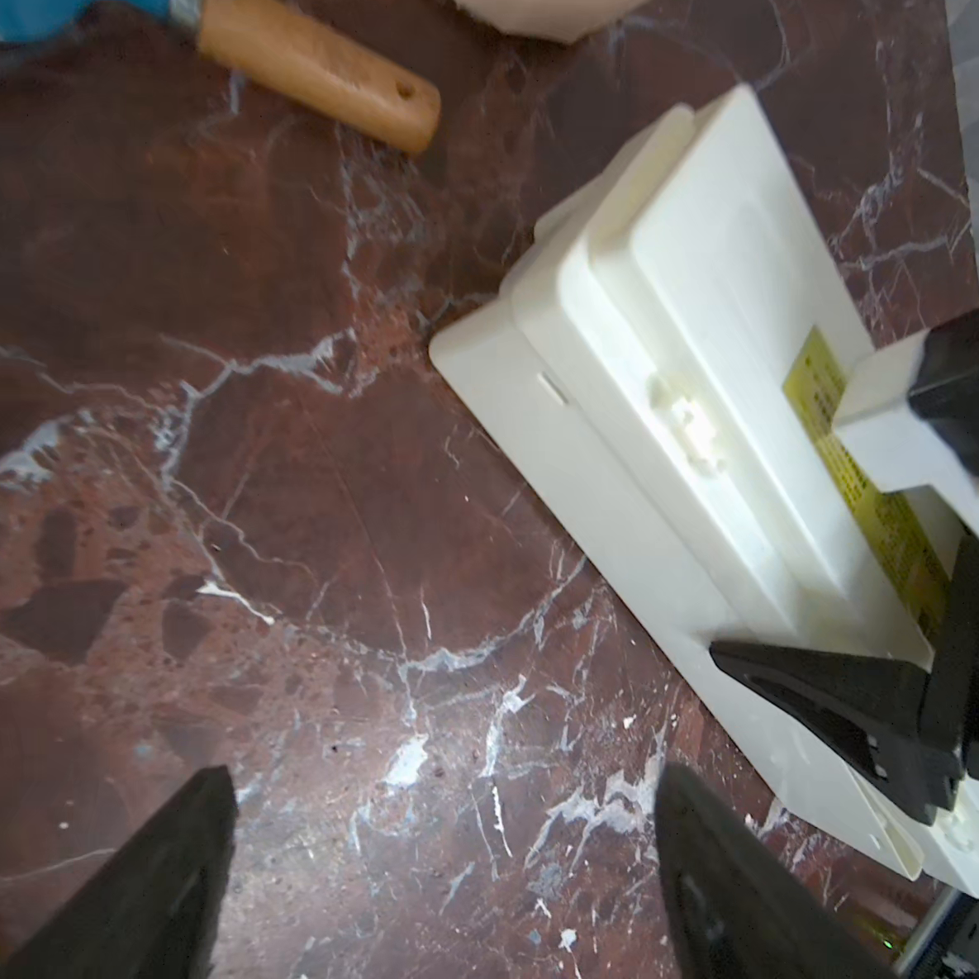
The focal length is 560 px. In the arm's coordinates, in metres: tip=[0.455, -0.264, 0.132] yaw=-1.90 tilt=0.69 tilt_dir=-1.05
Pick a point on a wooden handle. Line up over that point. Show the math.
Wooden handle: pixel (281, 47)
Where the gripper would land: (286, 642)
Offset right in the picture ≈ -0.008 m
Offset up in the picture ≈ 0.179 m
Picture right, in the arm's axes = (cos(yaw), sin(yaw)) = (cos(-1.90), sin(-1.90)) = (-0.323, -0.946)
Picture up, in the arm's axes = (-sin(yaw), cos(yaw)) = (0.946, -0.323)
Move = offset right · picture right + offset up · picture up = -0.008 · (-0.323, -0.946) + 0.179 · (0.946, -0.323) = (0.172, -0.050) m
Target = tip + move = (0.455, -0.264) + (0.172, -0.050) = (0.627, -0.314) m
Distance to move = √(0.172² + (-0.050)²) = 0.179 m
Already lined up (within 0.02 m)? 0.179 ≥ 0.02, so no
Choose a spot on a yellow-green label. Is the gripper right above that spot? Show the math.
Yellow-green label: pixel (815, 385)
Where the gripper would land: (286, 642)
Offset right in the picture ≈ 0.141 m
Offset up in the picture ≈ 0.080 m
Picture right, in the arm's axes = (cos(yaw), sin(yaw)) = (cos(-1.90), sin(-1.90)) = (-0.323, -0.946)
Picture up, in the arm's axes = (-sin(yaw), cos(yaw)) = (0.946, -0.323)
Move = offset right · picture right + offset up · picture up = 0.141 · (-0.323, -0.946) + 0.080 · (0.946, -0.323) = (0.030, -0.159) m
Target = tip + move = (0.455, -0.264) + (0.030, -0.159) = (0.485, -0.423) m
Distance to move = √(0.030² + (-0.159)²) = 0.162 m
Lined up (within 0.02 m)? 0.162 ≥ 0.02, so no
